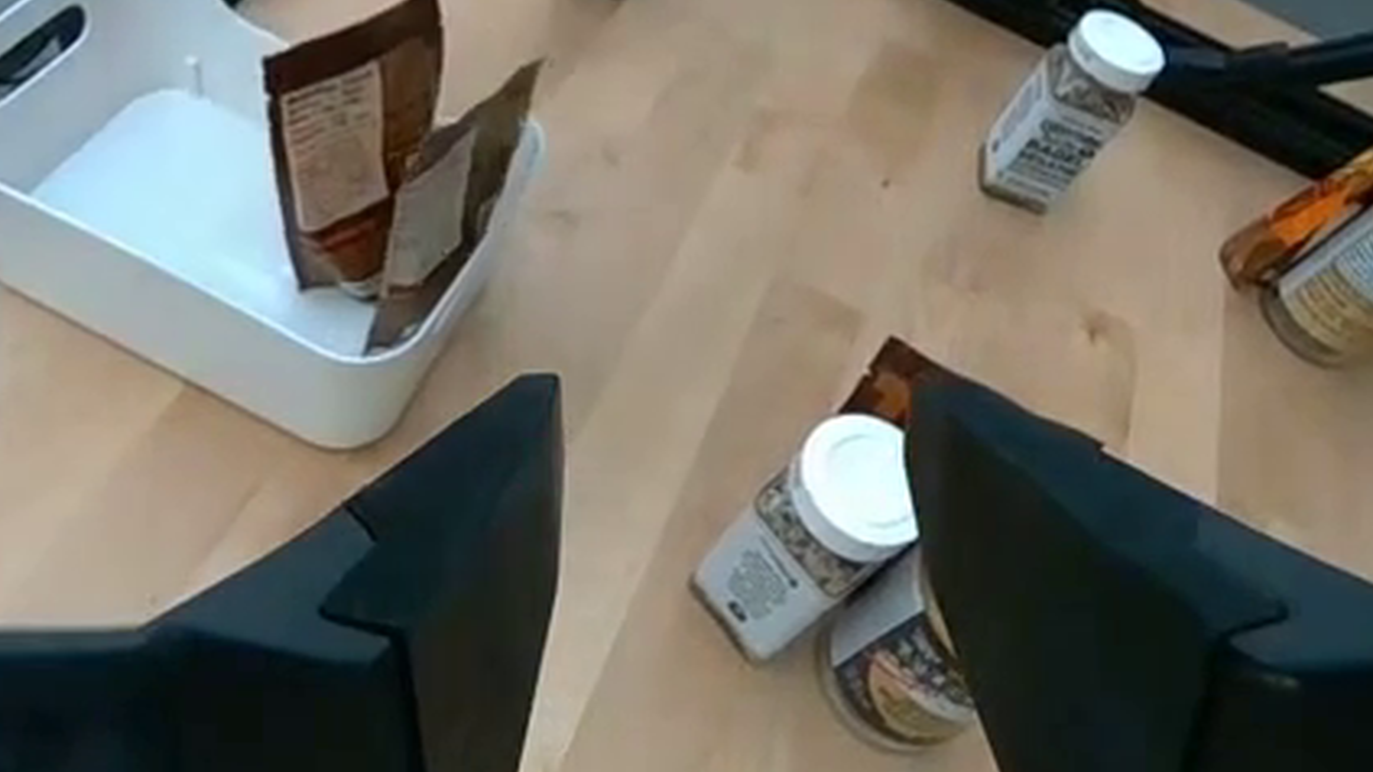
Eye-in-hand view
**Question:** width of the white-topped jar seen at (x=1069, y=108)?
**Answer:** about 5.1 centimeters

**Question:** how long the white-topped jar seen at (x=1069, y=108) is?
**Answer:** about 11.1 centimeters

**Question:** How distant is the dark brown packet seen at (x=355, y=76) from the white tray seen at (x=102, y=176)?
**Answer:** about 15.8 centimeters

